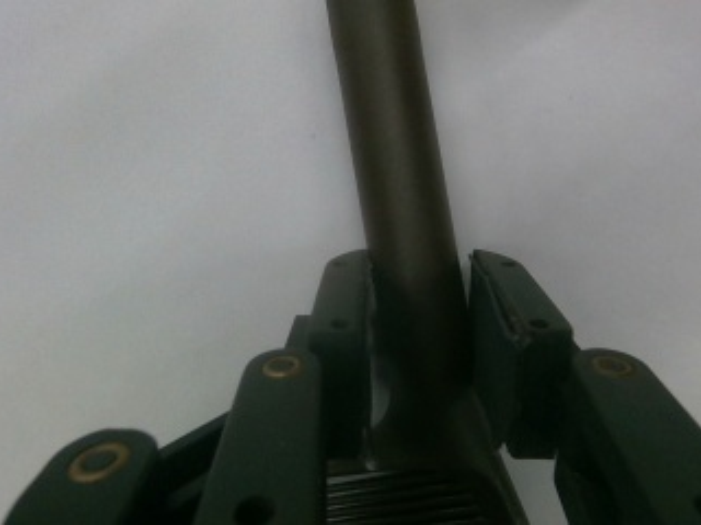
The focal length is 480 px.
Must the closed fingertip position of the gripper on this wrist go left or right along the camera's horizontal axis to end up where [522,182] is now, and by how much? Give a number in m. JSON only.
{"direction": "right", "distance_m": 0.025}

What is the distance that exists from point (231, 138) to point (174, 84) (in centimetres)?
1.8

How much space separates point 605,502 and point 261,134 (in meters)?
0.096

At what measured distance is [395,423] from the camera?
0.084 meters

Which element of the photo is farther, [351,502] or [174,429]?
[174,429]

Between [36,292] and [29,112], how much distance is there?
0.041 m

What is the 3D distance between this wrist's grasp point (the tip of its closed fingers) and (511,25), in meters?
0.069

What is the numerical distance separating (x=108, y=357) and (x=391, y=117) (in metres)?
0.082

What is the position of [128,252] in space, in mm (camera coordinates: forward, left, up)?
(110, 50, 2)

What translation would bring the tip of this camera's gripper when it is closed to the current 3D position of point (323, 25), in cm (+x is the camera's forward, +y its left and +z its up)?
(0.0, 2.2, 6.4)

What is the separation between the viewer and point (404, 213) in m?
0.083

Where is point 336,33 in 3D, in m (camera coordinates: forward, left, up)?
(0.088, 0.003, 0.042)

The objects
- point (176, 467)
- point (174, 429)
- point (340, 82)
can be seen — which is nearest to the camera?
point (176, 467)

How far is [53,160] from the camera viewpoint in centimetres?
11.1

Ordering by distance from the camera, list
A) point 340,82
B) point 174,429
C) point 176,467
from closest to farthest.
1. point 176,467
2. point 340,82
3. point 174,429

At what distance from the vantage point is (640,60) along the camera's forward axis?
0.112m

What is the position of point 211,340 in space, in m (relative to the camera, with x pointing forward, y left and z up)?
(0.109, 0.031, -0.018)

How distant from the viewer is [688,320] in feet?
0.358

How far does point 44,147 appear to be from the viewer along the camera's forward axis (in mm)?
112

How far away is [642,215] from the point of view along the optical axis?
0.110 metres

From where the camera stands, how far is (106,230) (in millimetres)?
111

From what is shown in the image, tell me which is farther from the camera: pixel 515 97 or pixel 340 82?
pixel 515 97

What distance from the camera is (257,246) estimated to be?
0.110m

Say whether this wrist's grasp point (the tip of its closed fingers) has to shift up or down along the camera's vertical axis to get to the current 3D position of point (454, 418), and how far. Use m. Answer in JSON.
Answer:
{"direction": "down", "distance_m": 0.020}

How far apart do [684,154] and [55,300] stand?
15.2 cm
